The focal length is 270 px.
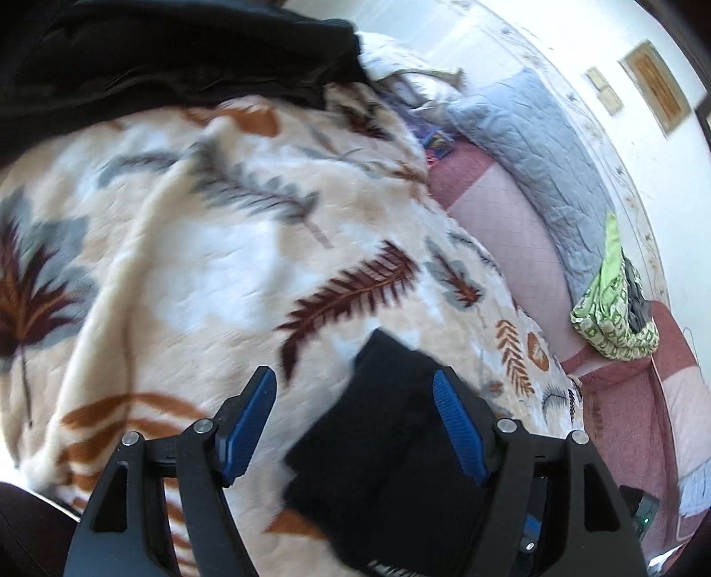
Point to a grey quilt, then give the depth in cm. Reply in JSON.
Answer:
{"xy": [541, 147], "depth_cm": 44.9}

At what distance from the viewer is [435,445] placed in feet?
0.529

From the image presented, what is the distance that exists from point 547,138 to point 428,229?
1.480ft

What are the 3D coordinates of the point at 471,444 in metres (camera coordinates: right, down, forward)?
(0.035, 0.044, 0.067)

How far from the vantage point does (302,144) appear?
11.47 inches

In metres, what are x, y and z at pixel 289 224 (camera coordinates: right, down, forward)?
(-0.051, -0.058, 0.205)

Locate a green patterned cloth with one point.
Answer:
(613,306)

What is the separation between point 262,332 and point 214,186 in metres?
0.125

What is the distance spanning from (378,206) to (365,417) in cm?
24.3

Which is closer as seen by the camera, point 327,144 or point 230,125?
point 230,125

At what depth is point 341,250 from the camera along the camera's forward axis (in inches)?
9.44

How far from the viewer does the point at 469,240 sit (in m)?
0.542

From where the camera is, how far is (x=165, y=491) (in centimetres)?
7.9

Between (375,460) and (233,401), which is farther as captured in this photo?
(375,460)

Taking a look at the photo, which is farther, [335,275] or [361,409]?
[335,275]

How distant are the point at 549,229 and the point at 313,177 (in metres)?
0.613

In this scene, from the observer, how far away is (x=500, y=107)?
43.5 cm

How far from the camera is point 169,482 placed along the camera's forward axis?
0.269ft

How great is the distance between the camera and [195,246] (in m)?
0.149
